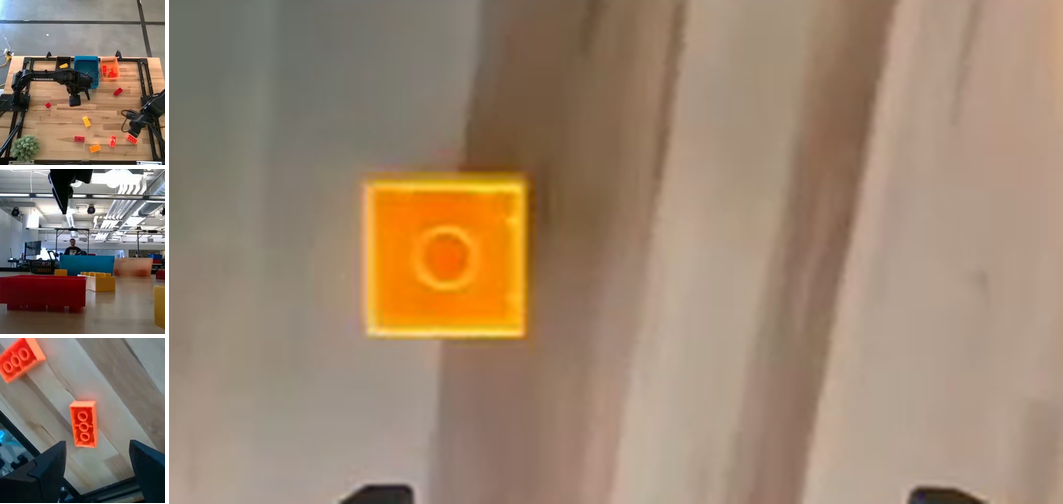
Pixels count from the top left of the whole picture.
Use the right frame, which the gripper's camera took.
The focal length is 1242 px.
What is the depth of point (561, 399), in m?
0.289
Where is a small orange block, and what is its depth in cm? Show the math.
Pixel: (446, 260)
Edge pixels: (361, 256), (530, 256)
Apparent span = 530 - 361 = 169 px
Actual span ~ 3.5 cm
Distance = focal length * actual span / apparent span = 1242 * 3.5 / 169 = 25.7 cm
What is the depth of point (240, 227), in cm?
28.0
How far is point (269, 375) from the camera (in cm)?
28.8
